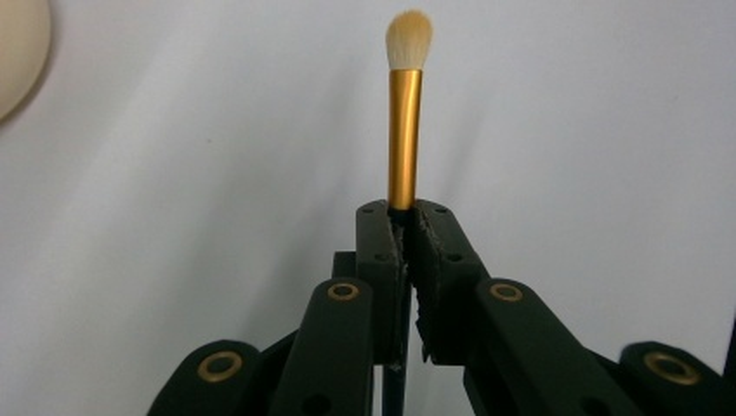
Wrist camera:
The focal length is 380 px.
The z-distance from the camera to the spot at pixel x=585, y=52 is 16.9 centimetres.
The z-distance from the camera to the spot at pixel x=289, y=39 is 16.7 centimetres.
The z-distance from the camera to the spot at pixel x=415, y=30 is 8.2 centimetres.
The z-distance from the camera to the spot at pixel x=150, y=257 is 15.0 centimetres.
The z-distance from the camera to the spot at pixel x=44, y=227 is 15.1 centimetres.
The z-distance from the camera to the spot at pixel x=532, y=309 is 6.4 centimetres.
